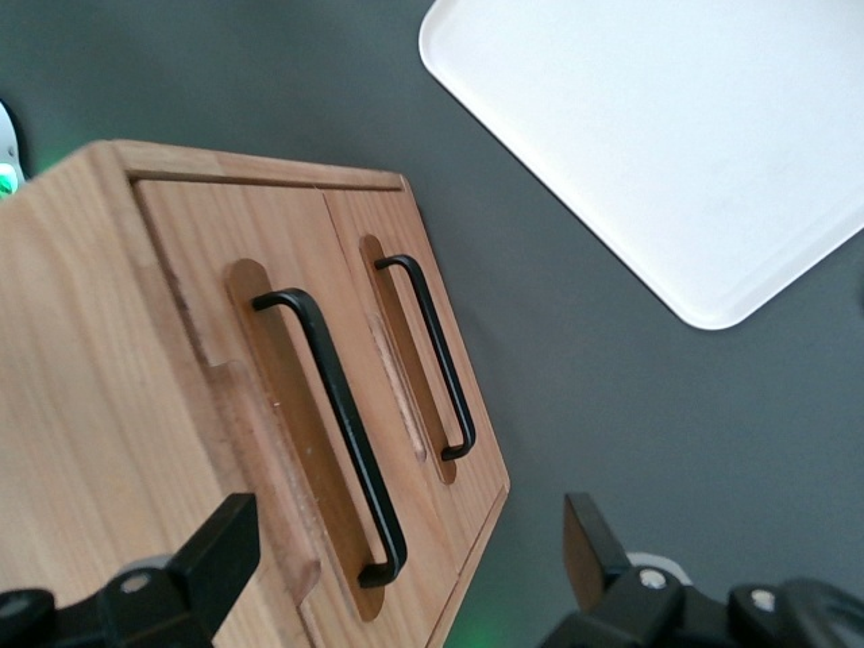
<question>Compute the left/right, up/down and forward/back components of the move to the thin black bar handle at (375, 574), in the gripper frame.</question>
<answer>2.5 cm to the left, then 9.7 cm down, then 11.3 cm forward</answer>
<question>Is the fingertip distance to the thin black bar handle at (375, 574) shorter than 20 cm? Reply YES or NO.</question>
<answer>YES</answer>
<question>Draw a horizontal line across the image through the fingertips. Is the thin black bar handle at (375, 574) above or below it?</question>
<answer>below</answer>
